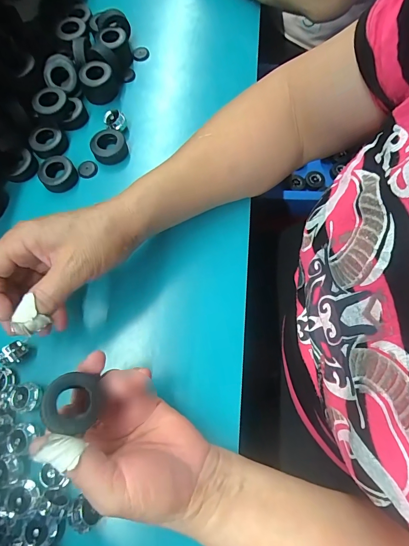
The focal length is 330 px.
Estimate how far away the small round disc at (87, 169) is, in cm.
36.6
